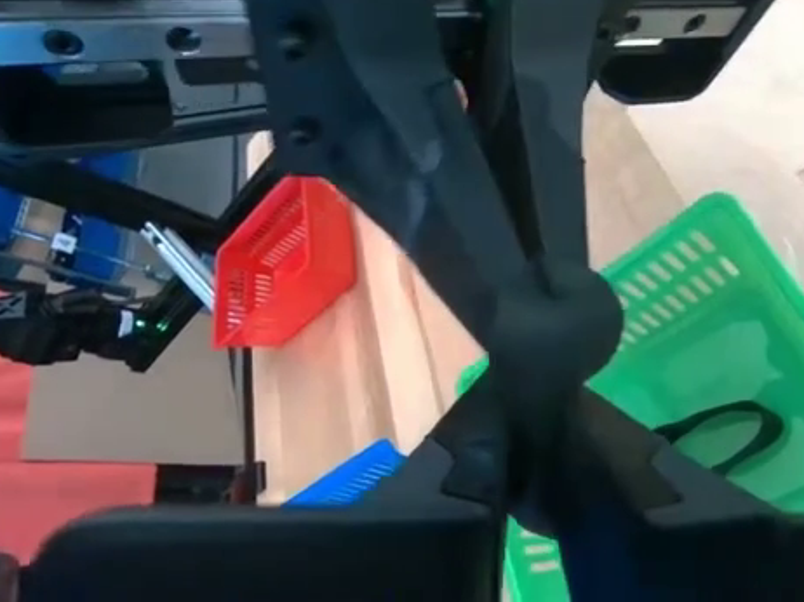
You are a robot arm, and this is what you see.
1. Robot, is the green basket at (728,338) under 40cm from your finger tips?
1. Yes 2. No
1. Yes
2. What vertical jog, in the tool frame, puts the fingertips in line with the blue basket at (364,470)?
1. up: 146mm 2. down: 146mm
2. down: 146mm
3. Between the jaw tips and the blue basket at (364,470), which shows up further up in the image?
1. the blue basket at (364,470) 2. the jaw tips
2. the jaw tips
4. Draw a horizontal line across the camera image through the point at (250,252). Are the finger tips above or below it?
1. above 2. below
2. below
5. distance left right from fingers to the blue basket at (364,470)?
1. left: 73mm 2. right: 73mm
1. left: 73mm
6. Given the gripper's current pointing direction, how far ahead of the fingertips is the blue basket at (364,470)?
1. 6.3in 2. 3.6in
1. 6.3in
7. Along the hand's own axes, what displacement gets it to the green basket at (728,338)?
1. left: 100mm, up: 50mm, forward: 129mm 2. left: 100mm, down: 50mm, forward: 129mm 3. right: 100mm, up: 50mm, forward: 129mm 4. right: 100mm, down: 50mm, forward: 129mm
4. right: 100mm, down: 50mm, forward: 129mm
